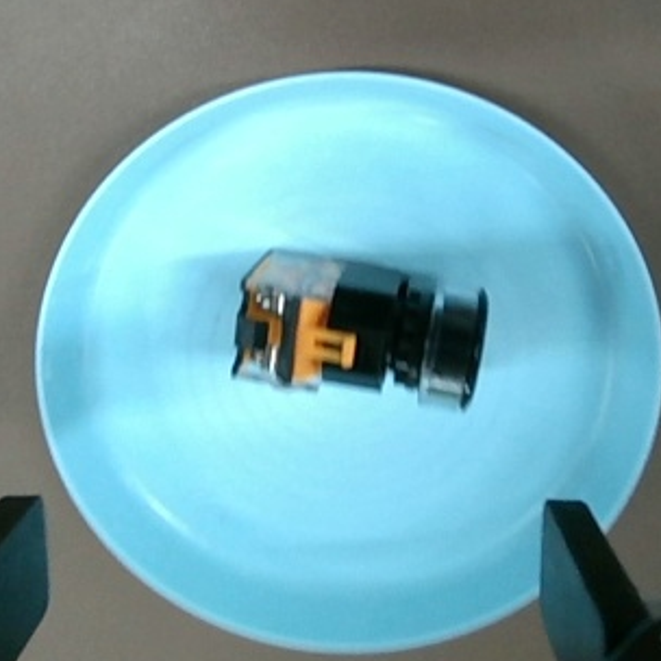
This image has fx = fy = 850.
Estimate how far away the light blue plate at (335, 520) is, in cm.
26.0
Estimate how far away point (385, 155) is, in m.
0.242
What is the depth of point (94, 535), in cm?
28.4
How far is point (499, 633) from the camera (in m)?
0.292
